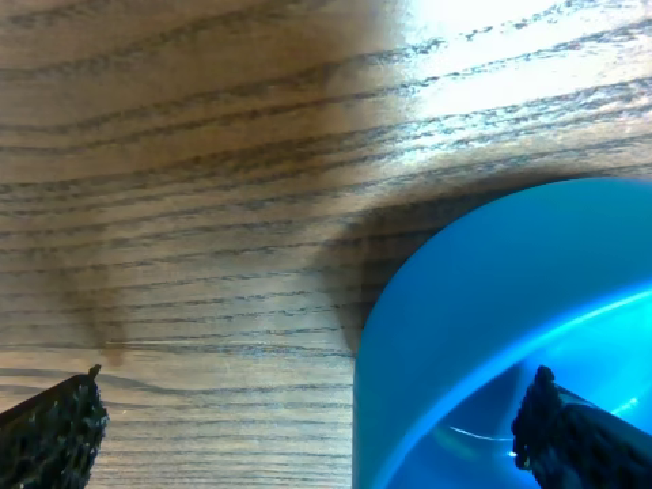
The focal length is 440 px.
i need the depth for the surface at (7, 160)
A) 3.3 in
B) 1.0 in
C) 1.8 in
A
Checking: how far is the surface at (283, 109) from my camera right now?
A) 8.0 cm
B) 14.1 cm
A
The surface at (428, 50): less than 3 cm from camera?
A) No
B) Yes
A
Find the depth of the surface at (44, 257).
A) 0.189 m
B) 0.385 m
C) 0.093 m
C
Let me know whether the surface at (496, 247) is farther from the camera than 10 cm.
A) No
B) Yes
A
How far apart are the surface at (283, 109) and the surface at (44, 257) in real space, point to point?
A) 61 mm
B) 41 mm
A
